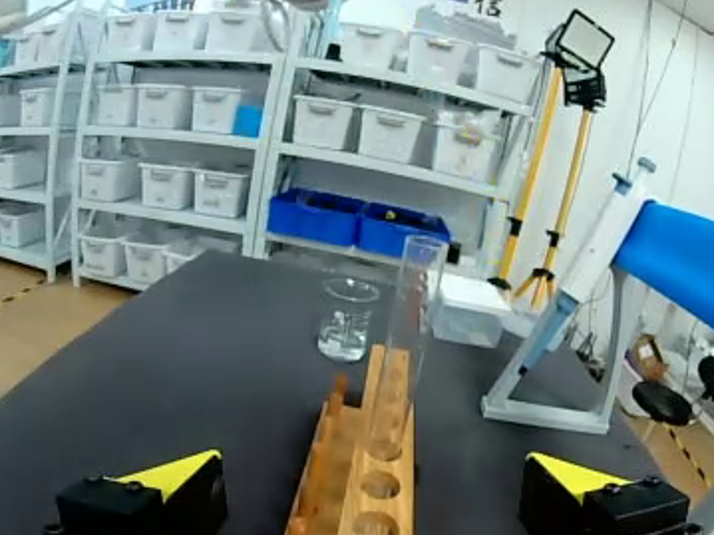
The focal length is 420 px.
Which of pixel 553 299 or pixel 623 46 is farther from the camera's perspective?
pixel 623 46

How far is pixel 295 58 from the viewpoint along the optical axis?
1764 mm

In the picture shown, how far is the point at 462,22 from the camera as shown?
211.0 cm

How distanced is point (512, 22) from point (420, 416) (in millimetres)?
2480

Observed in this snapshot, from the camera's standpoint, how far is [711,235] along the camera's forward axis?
0.21 metres

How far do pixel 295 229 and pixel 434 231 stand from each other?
69.3 centimetres

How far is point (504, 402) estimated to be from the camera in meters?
0.42

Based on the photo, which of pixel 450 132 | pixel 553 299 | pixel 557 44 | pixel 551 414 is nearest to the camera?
pixel 553 299

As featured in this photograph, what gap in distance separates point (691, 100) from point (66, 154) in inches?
164.05

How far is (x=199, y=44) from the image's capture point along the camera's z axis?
187.9 cm

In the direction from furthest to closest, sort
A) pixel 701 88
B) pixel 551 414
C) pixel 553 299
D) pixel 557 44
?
pixel 701 88
pixel 557 44
pixel 551 414
pixel 553 299

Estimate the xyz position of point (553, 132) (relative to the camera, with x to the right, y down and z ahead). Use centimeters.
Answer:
(114.1, -82.6, 219.9)

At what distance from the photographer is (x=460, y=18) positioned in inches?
82.83

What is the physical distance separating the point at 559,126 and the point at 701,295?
237.5 centimetres

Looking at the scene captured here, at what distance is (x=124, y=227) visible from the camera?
2.35 m

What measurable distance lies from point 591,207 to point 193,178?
232.4cm

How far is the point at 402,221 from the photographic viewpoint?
215.3cm

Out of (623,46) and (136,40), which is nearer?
(136,40)

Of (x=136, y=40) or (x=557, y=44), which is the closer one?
(x=557, y=44)

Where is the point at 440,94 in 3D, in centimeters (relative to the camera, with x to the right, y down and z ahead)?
(41.5, -89.7, 200.3)

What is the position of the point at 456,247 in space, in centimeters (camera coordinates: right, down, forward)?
(48.9, -10.3, 203.8)

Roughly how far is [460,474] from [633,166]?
2.65 m

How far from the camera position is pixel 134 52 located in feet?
5.92
